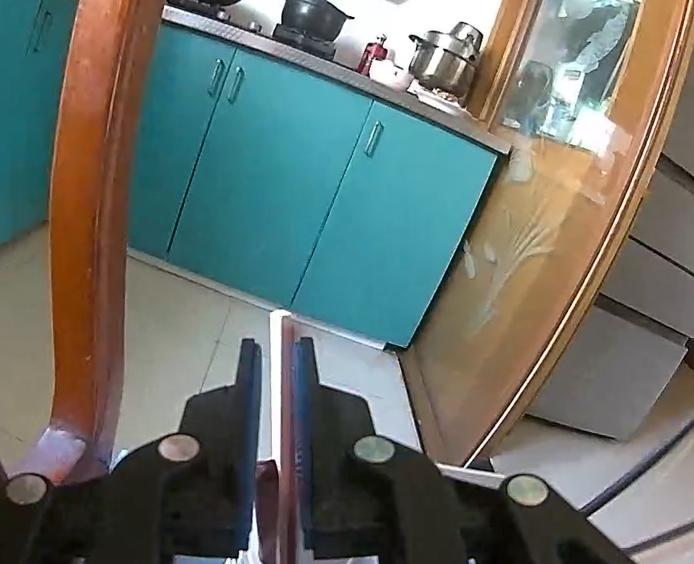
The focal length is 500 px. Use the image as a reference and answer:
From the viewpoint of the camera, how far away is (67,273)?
0.21 metres

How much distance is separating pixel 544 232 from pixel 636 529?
42.74 inches

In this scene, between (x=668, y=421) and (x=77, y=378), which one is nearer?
(x=77, y=378)

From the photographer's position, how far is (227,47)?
1256mm

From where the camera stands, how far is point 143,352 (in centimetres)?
113.7

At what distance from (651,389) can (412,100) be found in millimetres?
1422

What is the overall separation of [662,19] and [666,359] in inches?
50.09

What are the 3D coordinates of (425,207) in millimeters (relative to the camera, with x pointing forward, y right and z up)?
(1492, 241, 221)

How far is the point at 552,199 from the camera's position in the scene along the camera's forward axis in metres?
1.14

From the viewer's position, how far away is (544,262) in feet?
3.60

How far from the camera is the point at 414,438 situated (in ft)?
4.37

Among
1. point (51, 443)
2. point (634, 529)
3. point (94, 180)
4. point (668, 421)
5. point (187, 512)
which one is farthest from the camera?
point (668, 421)

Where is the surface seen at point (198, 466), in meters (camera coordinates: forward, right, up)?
(0.079, -0.025, -0.032)

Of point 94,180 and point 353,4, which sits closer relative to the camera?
point 94,180

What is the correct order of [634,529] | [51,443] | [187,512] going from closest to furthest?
[187,512], [51,443], [634,529]

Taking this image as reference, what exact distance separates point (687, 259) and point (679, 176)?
11.73 inches

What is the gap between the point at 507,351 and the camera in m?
1.11

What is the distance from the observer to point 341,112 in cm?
135.7

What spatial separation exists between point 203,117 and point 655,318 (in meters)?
1.67

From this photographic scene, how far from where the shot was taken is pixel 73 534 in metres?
0.06

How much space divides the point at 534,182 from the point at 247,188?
0.83m

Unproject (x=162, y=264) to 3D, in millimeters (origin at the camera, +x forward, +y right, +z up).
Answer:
(1517, -590, 52)

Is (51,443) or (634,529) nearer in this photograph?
(51,443)
